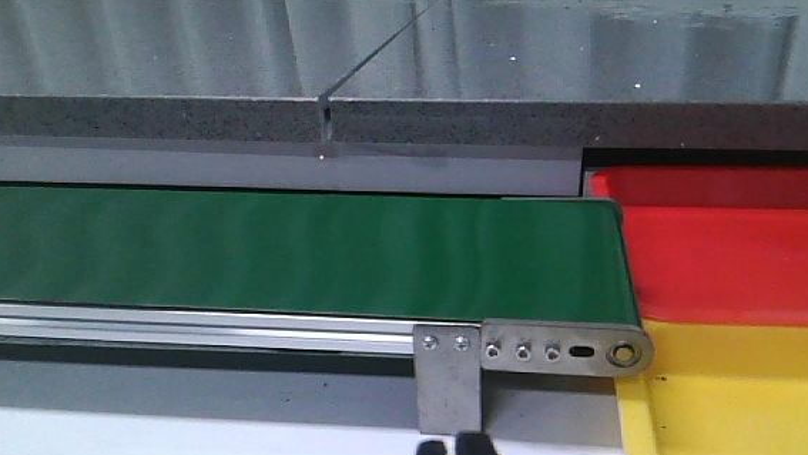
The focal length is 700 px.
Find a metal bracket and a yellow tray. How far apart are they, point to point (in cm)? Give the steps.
Metal bracket: pixel (446, 351), depth ≈ 34.4 cm
Yellow tray: pixel (767, 431), depth ≈ 36.3 cm
Offset in the image plane ≈ 17.0 cm
Depth offset = 36.3 - 34.4 = 1.9 cm
Distance = √(offset in the image plane² + depth offset²) = √(17.0² + 1.9²) = 17.1 cm
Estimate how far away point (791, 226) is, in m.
0.575
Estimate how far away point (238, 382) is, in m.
0.419
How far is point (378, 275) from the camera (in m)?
0.379
